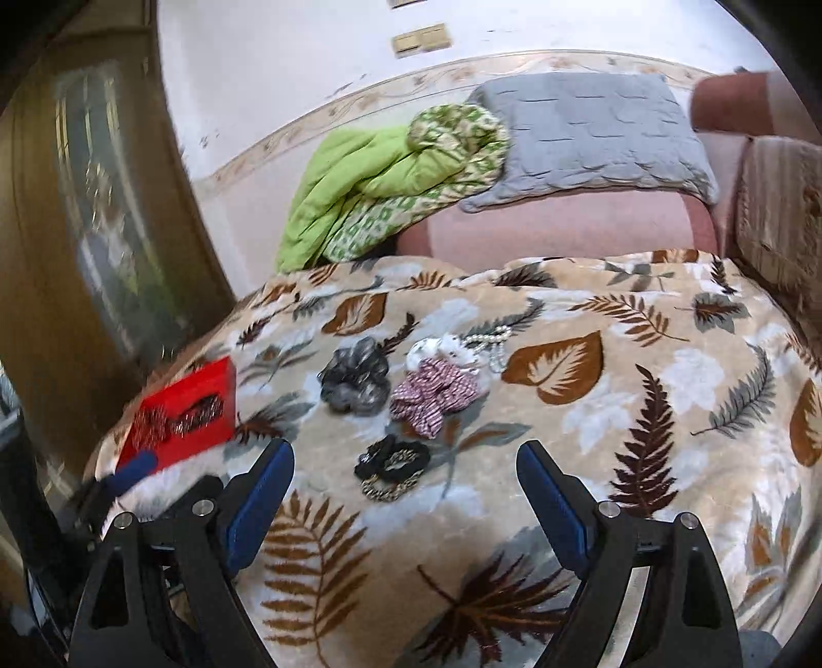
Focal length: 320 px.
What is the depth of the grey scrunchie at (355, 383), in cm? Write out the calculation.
Actual size ≈ 8.8 cm
Edges: (319, 383), (387, 374)
Size in pixels = √((387 - 319)² + (383 - 374)²) = 69 px
Depth = focal length × actual size / size in pixels = 320 × 8.8 / 69 = 40.8 cm
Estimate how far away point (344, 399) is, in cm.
37.0
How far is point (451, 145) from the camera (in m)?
0.563
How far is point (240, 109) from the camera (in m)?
0.828
